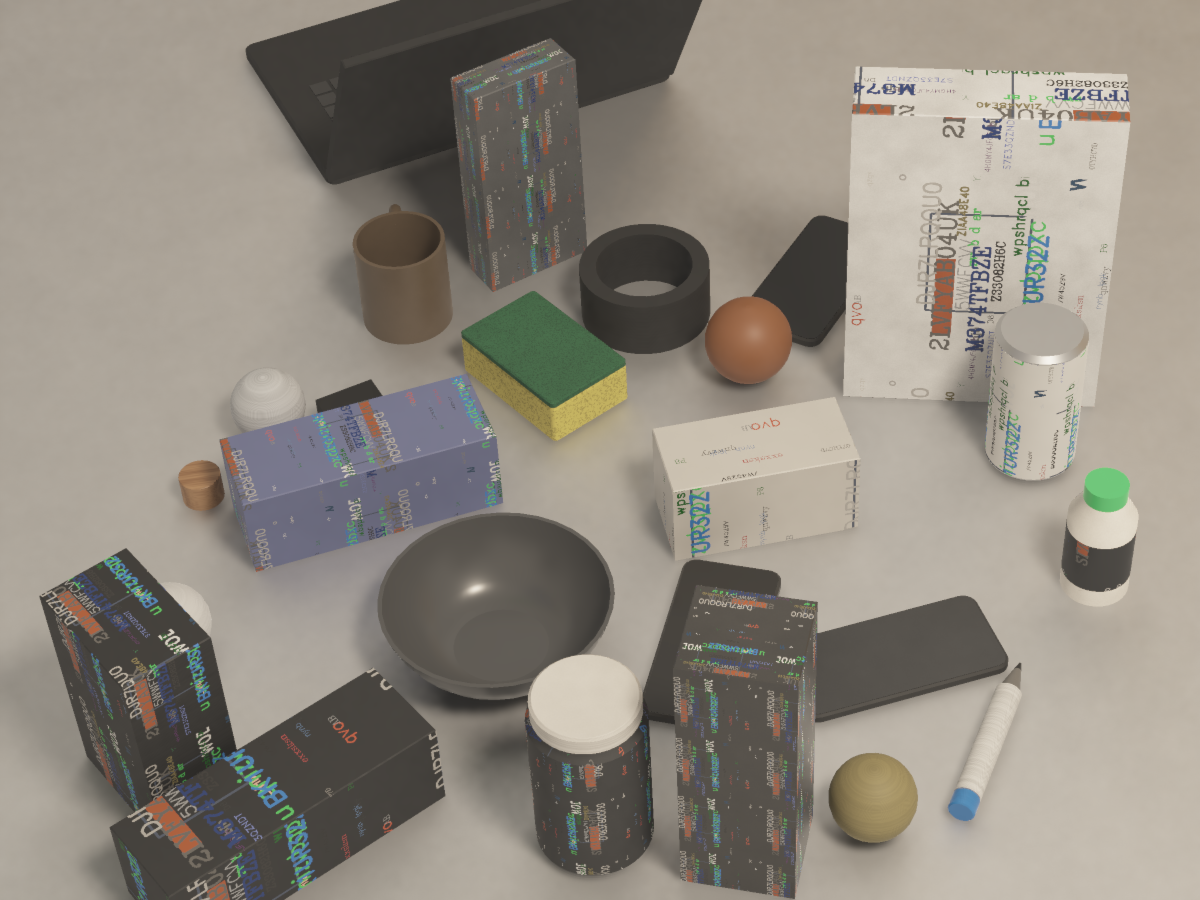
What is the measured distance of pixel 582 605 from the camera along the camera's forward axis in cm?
171.6

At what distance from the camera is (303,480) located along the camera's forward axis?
174.8 centimetres

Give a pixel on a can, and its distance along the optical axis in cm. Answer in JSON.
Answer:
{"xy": [1036, 391], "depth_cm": 174.6}

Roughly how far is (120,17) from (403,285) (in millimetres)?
564

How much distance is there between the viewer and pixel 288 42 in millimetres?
2242

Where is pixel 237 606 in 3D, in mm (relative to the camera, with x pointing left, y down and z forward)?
(258, 111, 1758)

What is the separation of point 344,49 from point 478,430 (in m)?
0.588

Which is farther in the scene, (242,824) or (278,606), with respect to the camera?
(278,606)

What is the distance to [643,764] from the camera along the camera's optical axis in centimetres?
152.3

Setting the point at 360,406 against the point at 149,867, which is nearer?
the point at 149,867

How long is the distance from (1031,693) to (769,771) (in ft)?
0.898

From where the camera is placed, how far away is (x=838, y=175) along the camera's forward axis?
208.4cm

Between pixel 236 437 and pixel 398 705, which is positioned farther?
pixel 236 437

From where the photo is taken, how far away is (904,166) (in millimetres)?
1729

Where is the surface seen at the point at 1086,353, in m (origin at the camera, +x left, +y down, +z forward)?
(-0.344, -0.068, 1.747)

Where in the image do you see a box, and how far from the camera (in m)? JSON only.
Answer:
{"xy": [745, 739], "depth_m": 1.456}

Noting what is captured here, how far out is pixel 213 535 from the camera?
181.0cm

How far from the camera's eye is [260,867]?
153.6 centimetres

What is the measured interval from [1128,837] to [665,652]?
33.4cm
